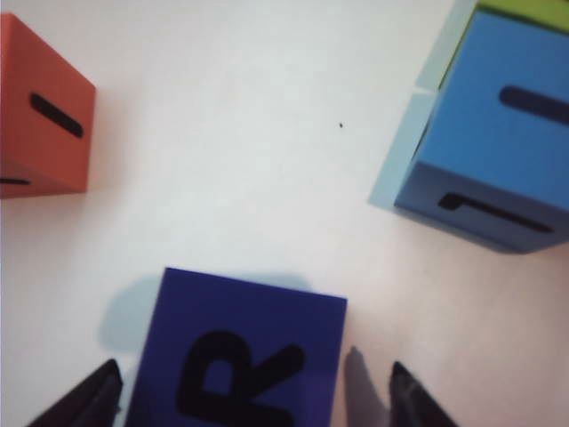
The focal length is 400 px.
In pixel coordinates with the origin at the top-left and y increasing downward, which has the larger y value: the orange block at x=48, y=100 or the blue block at x=489, y=171? the blue block
Taking image rows numbered from the bottom, is the row of the orange block at x=48, y=100 minus the row of the blue block at x=489, y=171 negative or positive? positive
Cutting a strip off one side of this photo to lose the orange block at x=48, y=100 but keep the blue block at x=489, y=171, which side should I cut, left or right? left
Viewing this image upside down (turned, not mirrored), which side of the orange block at x=48, y=100 is the blue block at x=489, y=171 on, right or left? left
